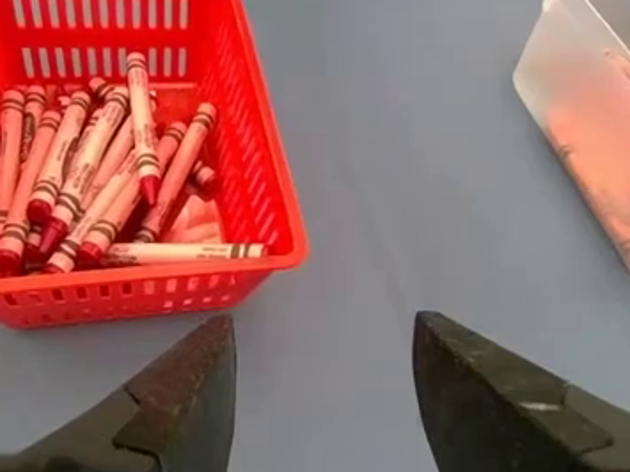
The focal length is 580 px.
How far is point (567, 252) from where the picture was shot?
28.8 centimetres

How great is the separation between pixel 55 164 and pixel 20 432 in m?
0.10

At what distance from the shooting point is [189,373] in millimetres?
78

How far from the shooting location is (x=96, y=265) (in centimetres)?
20.2

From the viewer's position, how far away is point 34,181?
0.678ft

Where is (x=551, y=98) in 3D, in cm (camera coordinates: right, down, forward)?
(12.6, -7.3, 32.0)

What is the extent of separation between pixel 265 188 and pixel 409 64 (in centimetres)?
17.1

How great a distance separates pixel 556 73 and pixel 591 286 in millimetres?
114

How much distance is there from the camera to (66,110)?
0.785 ft

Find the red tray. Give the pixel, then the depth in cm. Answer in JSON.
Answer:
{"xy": [110, 137], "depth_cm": 23.2}

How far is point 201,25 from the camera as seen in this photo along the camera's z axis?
26.2cm

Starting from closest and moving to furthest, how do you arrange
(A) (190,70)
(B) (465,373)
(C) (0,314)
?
1. (B) (465,373)
2. (C) (0,314)
3. (A) (190,70)

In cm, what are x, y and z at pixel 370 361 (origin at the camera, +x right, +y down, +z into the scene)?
(2.2, 5.0, 23.1)

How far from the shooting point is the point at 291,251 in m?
0.18

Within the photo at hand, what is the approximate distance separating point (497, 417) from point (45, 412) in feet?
0.55

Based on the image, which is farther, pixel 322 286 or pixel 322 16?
pixel 322 16

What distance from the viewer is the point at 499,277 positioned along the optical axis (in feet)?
0.89

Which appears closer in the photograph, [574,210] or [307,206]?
[307,206]
